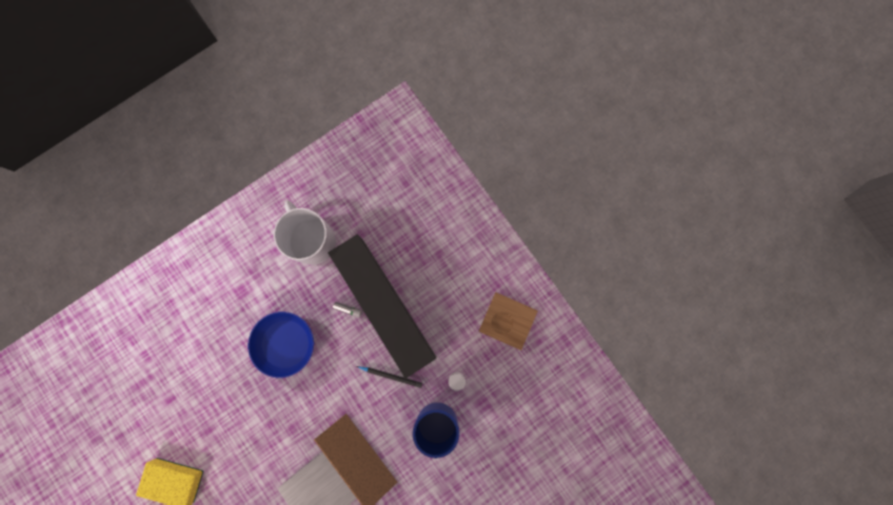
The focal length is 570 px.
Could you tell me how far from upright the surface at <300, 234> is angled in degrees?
89
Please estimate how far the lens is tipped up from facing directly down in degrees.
8
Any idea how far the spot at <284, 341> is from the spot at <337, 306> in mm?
113
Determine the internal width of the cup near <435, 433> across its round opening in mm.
66
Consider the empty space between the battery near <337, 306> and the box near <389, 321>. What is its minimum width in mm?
9
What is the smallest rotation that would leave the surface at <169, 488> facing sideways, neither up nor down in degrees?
90
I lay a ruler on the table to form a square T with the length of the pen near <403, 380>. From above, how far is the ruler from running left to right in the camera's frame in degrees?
73
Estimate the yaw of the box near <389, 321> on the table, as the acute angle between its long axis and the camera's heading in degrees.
31
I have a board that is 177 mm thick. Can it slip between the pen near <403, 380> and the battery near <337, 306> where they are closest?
No
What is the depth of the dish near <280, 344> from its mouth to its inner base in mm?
27
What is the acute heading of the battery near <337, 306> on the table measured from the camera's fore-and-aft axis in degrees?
70
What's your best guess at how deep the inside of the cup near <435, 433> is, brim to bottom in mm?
93
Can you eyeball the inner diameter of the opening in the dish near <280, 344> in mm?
110
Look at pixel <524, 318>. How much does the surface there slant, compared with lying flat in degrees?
0
